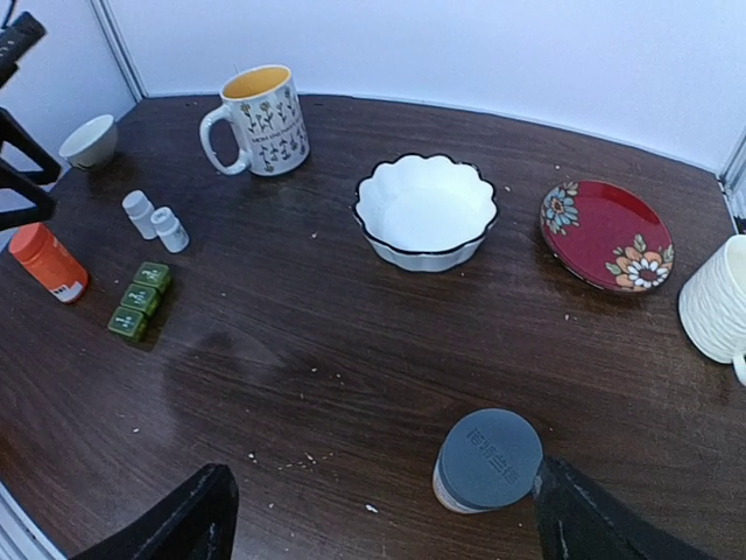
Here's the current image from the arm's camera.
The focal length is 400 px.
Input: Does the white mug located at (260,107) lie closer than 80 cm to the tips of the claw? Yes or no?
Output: yes
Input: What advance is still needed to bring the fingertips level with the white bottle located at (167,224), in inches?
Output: 12.5 in
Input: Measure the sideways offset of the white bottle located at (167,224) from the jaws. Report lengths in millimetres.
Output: 236 mm to the left
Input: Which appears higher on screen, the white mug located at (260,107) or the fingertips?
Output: the white mug located at (260,107)
